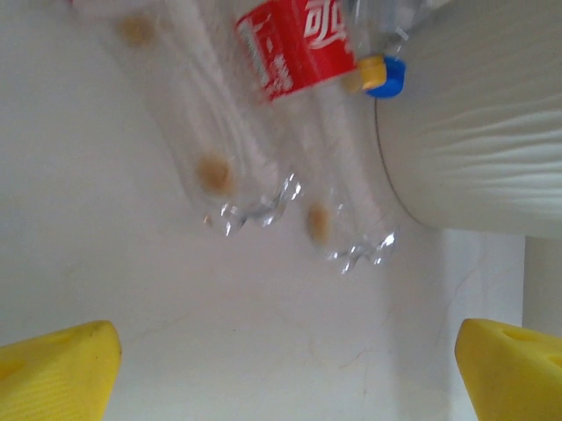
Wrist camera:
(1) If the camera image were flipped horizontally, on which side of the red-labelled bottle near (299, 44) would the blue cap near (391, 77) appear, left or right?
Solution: left
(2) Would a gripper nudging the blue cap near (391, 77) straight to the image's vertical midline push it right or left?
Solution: left
